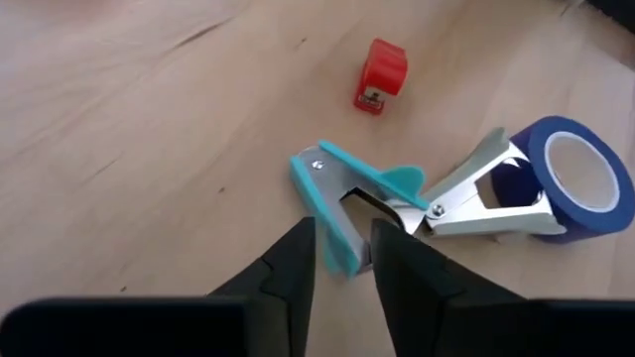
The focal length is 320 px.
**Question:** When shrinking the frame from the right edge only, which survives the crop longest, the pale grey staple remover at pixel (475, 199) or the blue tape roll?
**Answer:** The pale grey staple remover

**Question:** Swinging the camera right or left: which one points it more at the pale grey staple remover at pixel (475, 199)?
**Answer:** Right

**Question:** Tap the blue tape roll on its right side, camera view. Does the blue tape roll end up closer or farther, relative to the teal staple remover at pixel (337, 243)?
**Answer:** Closer

